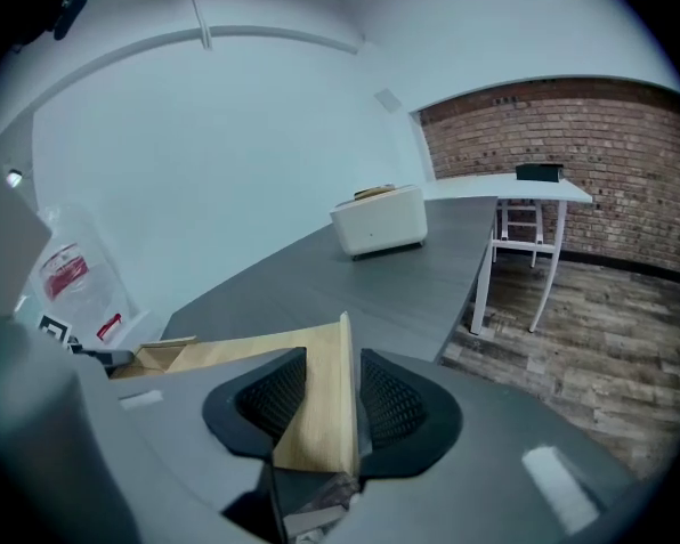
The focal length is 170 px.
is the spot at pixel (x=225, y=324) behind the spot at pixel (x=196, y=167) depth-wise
no
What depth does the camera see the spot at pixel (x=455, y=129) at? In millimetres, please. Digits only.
1029
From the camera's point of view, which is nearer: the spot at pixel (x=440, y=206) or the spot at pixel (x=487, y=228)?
spot at pixel (x=487, y=228)
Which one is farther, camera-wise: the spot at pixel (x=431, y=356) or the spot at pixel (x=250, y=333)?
spot at pixel (x=250, y=333)
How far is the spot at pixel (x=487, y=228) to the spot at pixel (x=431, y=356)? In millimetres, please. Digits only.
359
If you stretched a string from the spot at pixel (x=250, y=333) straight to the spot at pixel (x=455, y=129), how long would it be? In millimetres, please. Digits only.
1880
